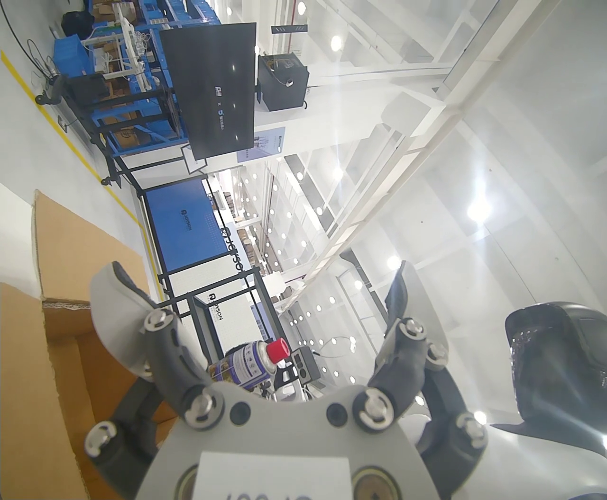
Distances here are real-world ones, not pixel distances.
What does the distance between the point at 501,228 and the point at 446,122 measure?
88.12 inches

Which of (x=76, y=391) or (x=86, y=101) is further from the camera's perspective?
(x=86, y=101)

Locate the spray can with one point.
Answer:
(249,361)

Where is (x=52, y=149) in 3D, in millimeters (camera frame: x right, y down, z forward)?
(-1861, -823, 1625)

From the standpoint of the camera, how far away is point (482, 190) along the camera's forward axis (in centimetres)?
397.7

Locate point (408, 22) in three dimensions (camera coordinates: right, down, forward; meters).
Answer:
(2.102, -4.122, 3.671)

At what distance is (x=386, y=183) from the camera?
479.1cm

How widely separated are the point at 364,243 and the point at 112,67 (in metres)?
5.67

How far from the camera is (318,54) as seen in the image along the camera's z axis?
4.01m

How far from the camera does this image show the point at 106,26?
2.55 m

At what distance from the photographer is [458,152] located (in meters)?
4.18

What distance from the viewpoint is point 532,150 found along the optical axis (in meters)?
3.16

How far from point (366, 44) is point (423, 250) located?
4.17m

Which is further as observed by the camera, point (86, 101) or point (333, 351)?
point (333, 351)

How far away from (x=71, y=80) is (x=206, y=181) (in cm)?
219.3

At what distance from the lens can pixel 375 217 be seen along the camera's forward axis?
5.66 m

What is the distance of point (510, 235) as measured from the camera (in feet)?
12.34

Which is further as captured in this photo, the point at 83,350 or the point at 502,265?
the point at 502,265
